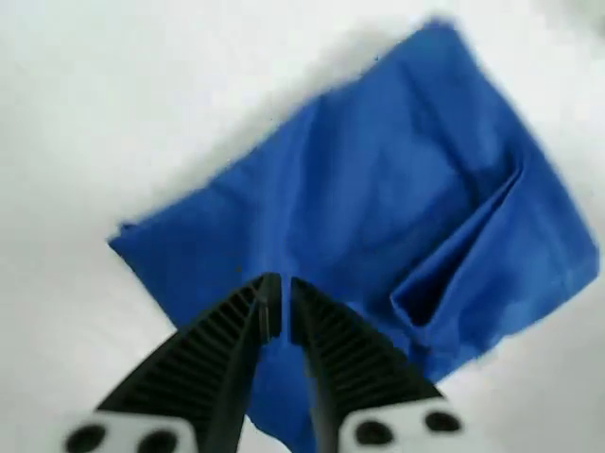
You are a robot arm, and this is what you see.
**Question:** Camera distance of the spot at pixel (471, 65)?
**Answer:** About 17.8 cm from the camera.

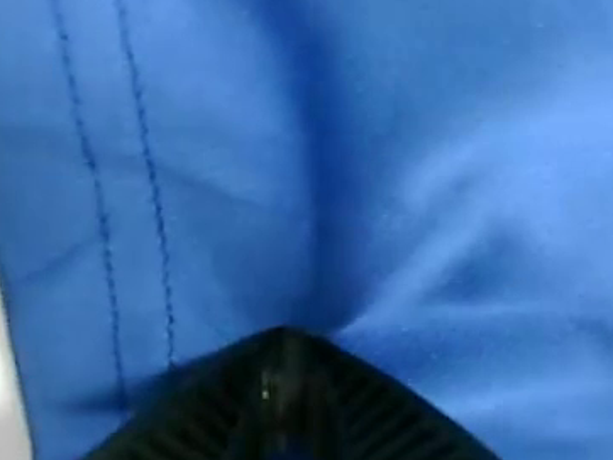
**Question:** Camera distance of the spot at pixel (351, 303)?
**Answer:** About 11.6 cm from the camera.

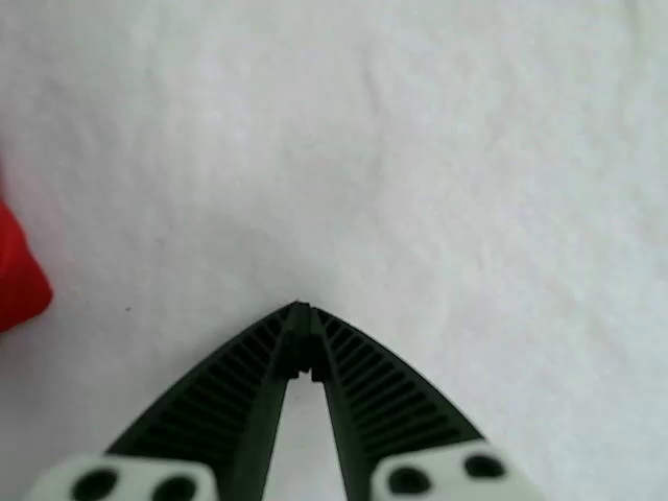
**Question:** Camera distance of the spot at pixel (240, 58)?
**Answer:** About 11.9 cm from the camera.

